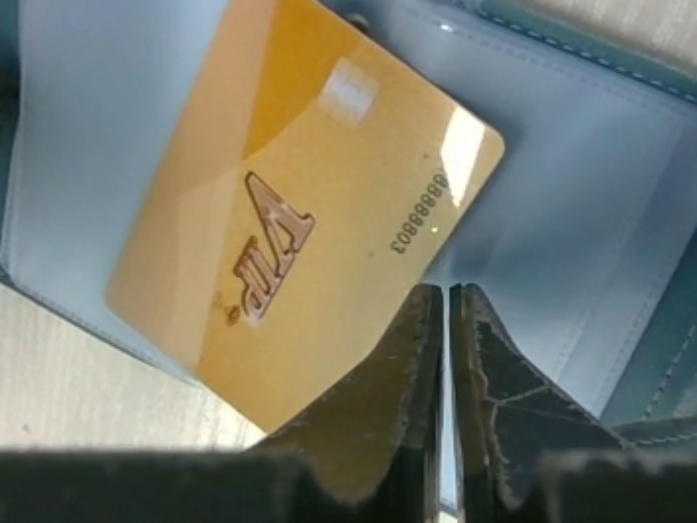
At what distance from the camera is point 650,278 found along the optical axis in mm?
146

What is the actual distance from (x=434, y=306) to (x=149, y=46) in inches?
2.92

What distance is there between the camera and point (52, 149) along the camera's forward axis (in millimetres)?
182

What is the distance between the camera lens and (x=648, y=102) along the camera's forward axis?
0.133 m

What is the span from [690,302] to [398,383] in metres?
0.072

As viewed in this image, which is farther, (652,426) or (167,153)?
(167,153)

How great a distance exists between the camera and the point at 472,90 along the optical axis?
0.142 metres

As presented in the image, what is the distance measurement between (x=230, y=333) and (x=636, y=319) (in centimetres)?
8.1

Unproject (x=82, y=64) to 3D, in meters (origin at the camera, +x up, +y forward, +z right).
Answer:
(0.038, 0.169, -0.050)

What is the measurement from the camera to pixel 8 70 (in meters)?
0.182

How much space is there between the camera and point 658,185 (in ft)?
0.455

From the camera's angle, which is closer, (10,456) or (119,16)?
(10,456)

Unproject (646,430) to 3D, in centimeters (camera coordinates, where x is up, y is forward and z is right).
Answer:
(-2.9, 14.3, 5.1)

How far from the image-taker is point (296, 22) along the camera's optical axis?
0.143 m

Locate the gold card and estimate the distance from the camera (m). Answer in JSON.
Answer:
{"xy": [292, 220], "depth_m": 0.161}

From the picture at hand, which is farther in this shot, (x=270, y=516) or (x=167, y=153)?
(x=167, y=153)

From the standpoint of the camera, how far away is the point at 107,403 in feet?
0.719

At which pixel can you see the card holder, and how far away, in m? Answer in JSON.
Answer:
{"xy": [569, 141], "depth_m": 0.141}
